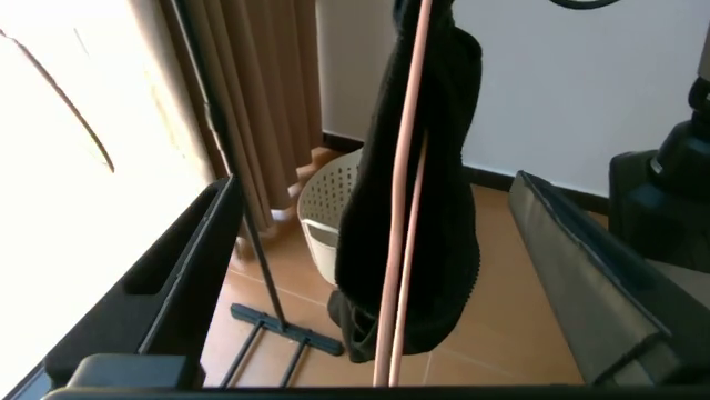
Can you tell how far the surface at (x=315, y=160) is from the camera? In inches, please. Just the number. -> 70.4
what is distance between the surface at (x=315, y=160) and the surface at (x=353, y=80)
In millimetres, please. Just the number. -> 429
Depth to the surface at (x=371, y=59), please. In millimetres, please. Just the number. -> 1495
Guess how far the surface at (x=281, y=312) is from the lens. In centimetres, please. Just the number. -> 109.3
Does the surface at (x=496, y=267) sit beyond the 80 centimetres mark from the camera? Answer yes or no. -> yes
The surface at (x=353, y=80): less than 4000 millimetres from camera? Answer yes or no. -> yes
